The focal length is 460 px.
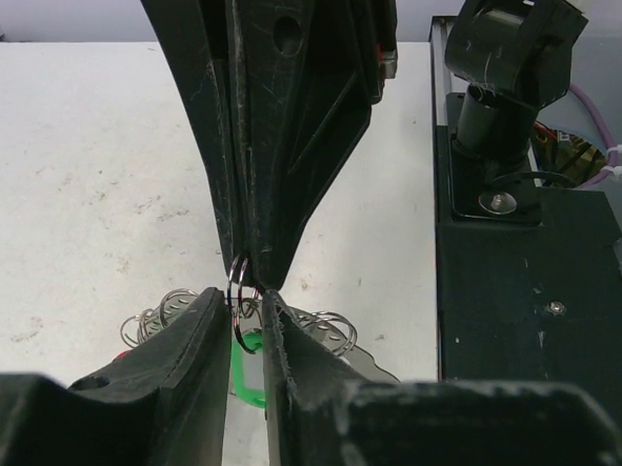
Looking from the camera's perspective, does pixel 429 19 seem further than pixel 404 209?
Yes

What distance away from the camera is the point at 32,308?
0.343m

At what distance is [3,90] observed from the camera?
60.3 centimetres

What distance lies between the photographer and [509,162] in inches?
17.14

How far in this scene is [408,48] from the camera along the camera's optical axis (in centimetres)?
63.7

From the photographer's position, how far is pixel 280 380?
7.5 cm

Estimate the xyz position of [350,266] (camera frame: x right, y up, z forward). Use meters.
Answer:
(0.031, -0.027, 0.371)

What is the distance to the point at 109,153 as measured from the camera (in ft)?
1.606

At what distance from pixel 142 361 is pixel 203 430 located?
0.021 metres

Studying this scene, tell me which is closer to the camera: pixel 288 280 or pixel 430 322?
pixel 430 322

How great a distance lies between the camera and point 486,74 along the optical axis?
36.9 centimetres

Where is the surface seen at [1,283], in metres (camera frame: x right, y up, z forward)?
(-0.266, -0.043, 0.362)

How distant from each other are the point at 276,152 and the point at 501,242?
0.983 ft

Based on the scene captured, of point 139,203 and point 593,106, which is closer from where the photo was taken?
point 139,203

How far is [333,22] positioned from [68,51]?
705 millimetres

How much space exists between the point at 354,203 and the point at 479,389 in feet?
1.286

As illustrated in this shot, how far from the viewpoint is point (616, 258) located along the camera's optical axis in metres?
0.372

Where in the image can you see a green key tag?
(246, 346)
